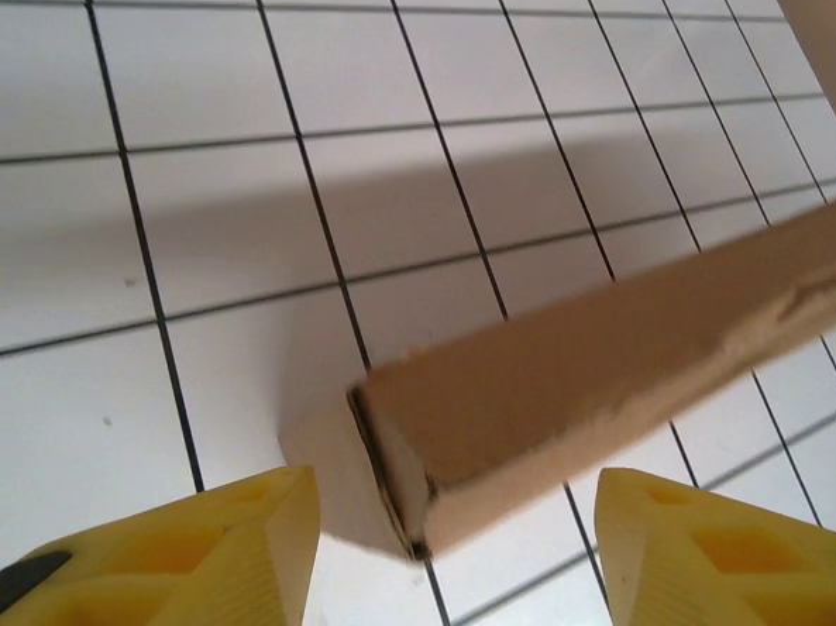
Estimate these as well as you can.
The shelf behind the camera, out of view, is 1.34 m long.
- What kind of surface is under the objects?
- A white surface with dark grid lines
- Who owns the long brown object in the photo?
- I can't tell from the photo who owns it.
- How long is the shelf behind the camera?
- The shelf behind the camera is 1.34 m long.
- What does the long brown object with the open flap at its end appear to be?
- It appears to be a cardboard box.
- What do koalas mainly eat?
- Eucalyptus leaves
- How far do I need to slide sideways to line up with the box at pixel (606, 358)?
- Right by 4.6cm.
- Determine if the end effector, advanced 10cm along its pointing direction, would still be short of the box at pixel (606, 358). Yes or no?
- No.
